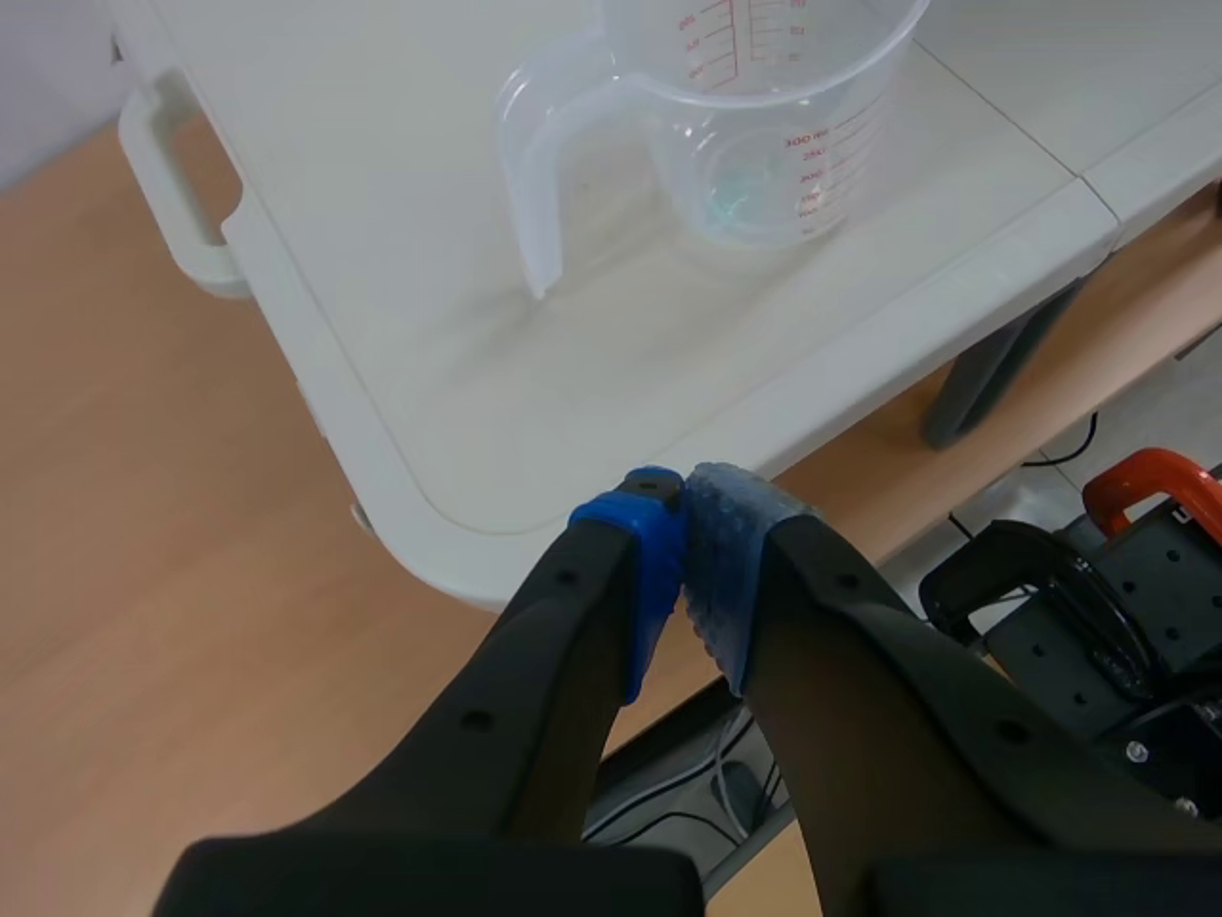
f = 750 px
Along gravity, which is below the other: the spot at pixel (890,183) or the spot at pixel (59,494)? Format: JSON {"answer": "spot at pixel (59,494)"}
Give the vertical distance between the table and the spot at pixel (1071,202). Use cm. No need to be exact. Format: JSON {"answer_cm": 23}
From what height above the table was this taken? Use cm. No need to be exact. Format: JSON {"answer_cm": 46}
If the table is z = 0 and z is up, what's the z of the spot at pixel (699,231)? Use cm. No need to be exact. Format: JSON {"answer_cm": 22}
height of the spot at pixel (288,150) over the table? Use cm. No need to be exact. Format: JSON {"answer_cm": 23}
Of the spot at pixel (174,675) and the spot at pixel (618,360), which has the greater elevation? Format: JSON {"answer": "spot at pixel (618,360)"}
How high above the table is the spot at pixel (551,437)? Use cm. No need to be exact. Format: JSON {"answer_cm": 23}
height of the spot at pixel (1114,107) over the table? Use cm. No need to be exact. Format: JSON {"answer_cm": 23}
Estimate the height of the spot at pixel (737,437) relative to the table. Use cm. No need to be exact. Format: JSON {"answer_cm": 22}
